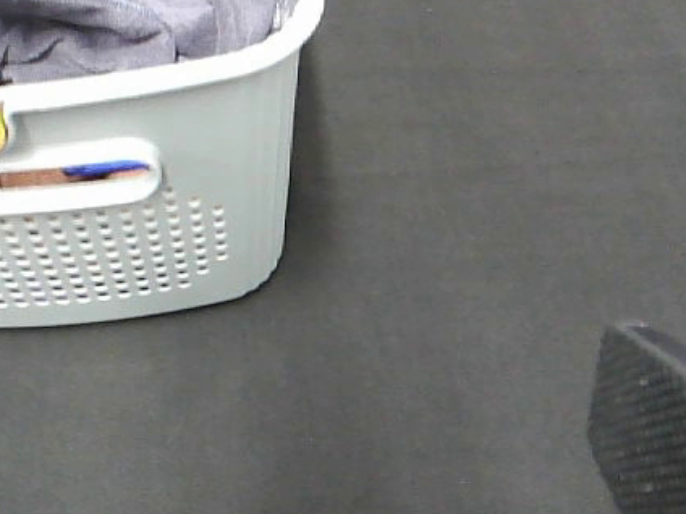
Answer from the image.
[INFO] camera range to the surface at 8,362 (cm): 41.7
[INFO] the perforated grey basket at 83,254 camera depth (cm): 36.3
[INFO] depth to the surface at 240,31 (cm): 44.7
